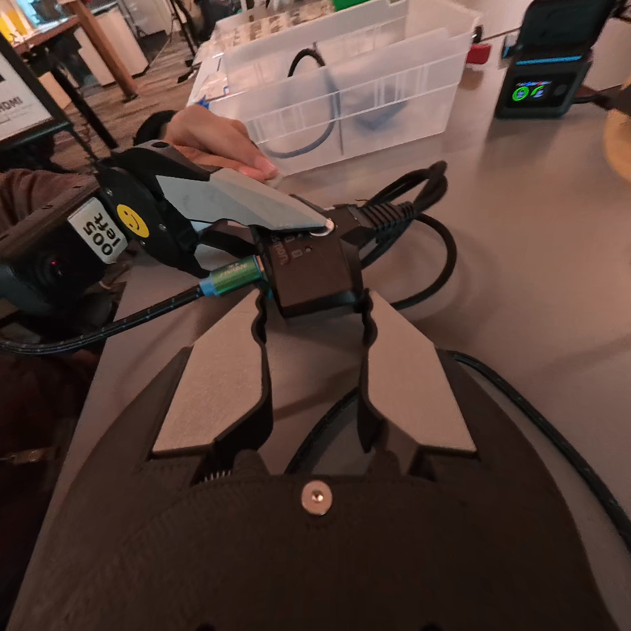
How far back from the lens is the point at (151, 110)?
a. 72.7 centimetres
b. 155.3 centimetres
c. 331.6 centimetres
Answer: c.
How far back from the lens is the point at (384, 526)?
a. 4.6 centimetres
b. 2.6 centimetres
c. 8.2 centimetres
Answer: a.
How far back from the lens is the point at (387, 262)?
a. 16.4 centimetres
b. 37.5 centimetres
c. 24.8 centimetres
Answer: c.
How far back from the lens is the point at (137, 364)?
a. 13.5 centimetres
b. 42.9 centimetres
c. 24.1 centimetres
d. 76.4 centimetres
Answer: c.
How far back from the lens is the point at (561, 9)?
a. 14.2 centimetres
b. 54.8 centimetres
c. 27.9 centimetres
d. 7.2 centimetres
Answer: c.
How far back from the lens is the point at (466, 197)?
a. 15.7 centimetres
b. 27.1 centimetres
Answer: b.
